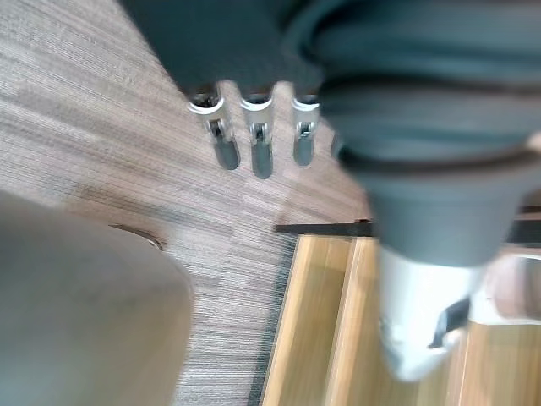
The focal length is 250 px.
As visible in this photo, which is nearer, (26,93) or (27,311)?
(27,311)

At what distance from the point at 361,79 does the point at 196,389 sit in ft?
2.223

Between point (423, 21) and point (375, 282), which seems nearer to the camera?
point (423, 21)

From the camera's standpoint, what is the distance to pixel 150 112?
0.521 metres

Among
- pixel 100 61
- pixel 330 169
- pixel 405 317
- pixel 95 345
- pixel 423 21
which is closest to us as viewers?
pixel 423 21

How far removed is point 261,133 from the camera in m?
0.154

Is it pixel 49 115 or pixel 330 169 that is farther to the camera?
pixel 330 169

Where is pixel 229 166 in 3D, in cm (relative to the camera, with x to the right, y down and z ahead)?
(-3.6, -3.4, 19.3)

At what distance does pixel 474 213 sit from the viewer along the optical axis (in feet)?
0.160

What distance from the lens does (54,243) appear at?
0.107 metres

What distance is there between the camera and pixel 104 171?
481 mm

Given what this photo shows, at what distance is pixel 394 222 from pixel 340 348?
0.405 meters

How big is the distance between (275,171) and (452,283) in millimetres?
622

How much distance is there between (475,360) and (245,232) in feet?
1.520

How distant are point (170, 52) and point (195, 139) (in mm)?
525

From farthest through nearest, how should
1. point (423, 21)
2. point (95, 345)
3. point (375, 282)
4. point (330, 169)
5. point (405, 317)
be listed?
point (330, 169) > point (375, 282) > point (95, 345) > point (405, 317) > point (423, 21)

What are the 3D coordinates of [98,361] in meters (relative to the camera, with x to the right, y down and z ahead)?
(-0.071, 0.061, 0.102)

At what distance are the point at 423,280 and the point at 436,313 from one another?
0.035 feet

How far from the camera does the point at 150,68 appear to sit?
1.717ft

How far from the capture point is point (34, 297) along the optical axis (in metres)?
0.089

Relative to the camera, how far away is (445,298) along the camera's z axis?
61 mm

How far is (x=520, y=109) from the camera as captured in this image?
0.129ft

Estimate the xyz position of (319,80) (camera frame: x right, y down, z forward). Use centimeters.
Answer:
(1.2, -3.5, 7.0)
